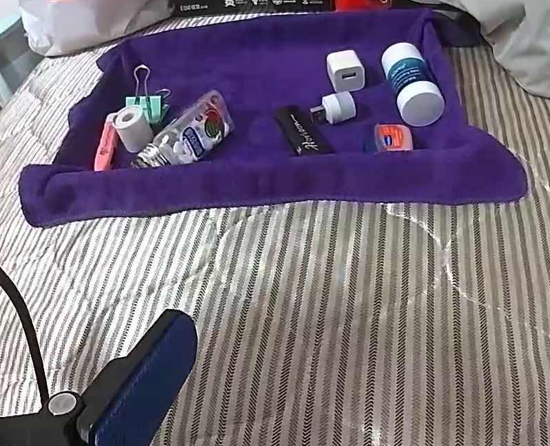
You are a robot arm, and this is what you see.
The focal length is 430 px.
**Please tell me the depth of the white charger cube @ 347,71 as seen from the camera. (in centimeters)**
Close to 34.0 centimeters.

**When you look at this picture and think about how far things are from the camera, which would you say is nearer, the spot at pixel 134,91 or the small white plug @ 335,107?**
The small white plug @ 335,107, I think.

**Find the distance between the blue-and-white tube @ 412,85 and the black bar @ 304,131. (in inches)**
It's about 3.6 inches.

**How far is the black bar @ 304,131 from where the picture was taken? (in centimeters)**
The camera is 31.8 centimeters from the black bar @ 304,131.

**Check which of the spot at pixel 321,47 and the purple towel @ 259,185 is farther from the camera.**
The spot at pixel 321,47 lies farther out.

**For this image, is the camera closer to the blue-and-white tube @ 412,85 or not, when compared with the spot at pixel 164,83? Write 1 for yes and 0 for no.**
1

